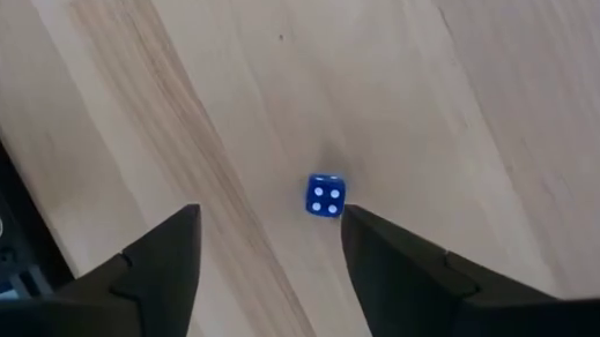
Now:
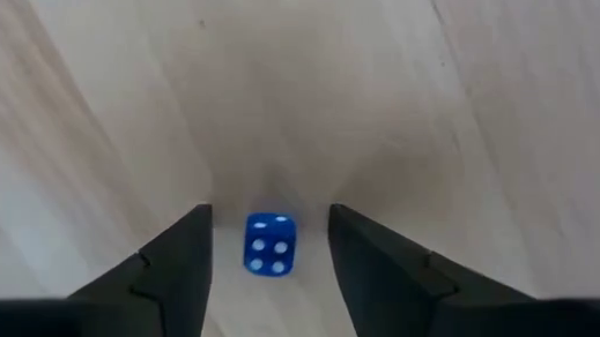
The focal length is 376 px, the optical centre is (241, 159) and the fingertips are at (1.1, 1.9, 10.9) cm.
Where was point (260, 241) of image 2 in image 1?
[320, 189]
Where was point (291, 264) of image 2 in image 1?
[342, 207]
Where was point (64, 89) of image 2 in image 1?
[182, 85]
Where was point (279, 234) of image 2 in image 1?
[333, 186]
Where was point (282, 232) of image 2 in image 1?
[335, 185]
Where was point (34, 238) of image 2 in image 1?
[151, 197]
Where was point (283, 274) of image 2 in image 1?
[336, 214]
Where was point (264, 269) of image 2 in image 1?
[322, 210]
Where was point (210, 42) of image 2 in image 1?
[287, 50]
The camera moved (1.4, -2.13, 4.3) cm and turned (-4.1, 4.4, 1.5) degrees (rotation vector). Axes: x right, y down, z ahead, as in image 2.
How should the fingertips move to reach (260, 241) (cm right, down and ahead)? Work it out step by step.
Same point in image 1: (320, 189)
Lens distortion: small
Corrected for the turn = (320, 189) rotated by (4.1, -4.4, -1.5) degrees = (290, 160)
Shift in y = 160 - 241 = -81 px
Pixels from centre = 160 - 159 = 1 px
Depth = (focal length * move down - pixels from centre * move ahead) / shift = (376 * (-2.13) - 1 * 4.3) / (-81) = (-800.88 - 4.3) / (-81) = -805.18 / (-81) = 9.9 cm
Right of the camera = (x - centre x) * depth / focal length = (260 - 241) * 9.9 / 376 = 0.5 cm
Down from the camera = (y - centre y) * depth / focal length = (241 - 159) * 9.9 / 376 = 2.2 cm
From the fingertips = (right, down, depth) - fingertips = (0.5, 2.2, 9.9) - (1.1, 1.9, 10.9) = (-0.6, 0.3, -1.0) cm
Between the fingers? yes
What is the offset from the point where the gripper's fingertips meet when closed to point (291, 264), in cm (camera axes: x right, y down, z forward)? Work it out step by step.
Same point in image 1: (342, 207)
Lens distortion: small
Corrected for the turn = (342, 207) rotated by (4.1, -4.4, -1.5) degrees = (312, 177)
Shift in y = 177 - 264 = -87 px
Pixels from centre = 177 - 159 = 18 px
Depth = (focal length * move down - pixels from centre * move ahead) / shift = (376 * (-2.13) - 18 * 4.3) / (-87) = (-800.88 - 77.4) / (-87) = -878.28 / (-87) = 10.1 cm
Right of the camera = (x - centre x) * depth / focal length = (291 - 241) * 10.1 / 376 = 1.3 cm
Down from the camera = (y - centre y) * depth / focal length = (264 - 159) * 10.1 / 376 = 2.8 cm
From the fingertips = (right, down, depth) - fingertips = (1.3, 2.8, 10.1) - (1.1, 1.9, 10.9) = (0.2, 0.9, -0.8) cm
Between the fingers? yes
